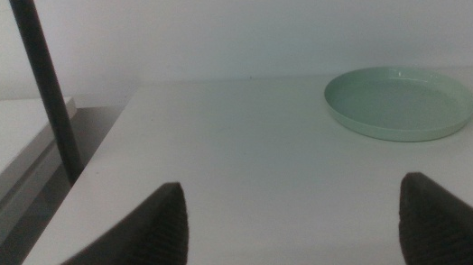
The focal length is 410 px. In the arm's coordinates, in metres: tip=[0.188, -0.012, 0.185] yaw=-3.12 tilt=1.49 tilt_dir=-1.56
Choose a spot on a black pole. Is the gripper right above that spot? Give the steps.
Black pole: pixel (39, 59)
Where the gripper would land: below the picture
Gap right in the picture ≈ -0.224 m
Gap up in the picture ≈ 0.265 m
Picture right, in the arm's axes = (cos(yaw), sin(yaw)) = (cos(-3.12), sin(-3.12)) = (-1.000, -0.022)
Picture up, in the arm's axes = (-sin(yaw), cos(yaw)) = (0.022, -1.000)
Move = gap right · picture right + gap up · picture up = -0.224 · (-1.000, -0.022) + 0.265 · (0.022, -1.000) = (0.230, -0.260) m
Goal = tip + move = (0.188, -0.012) + (0.230, -0.260) = (0.418, -0.272) m
Length of the move = √(0.230² + (-0.260)²) = 0.347 m
Lined up (within 0.02 m)? 0.347 ≥ 0.02, so no
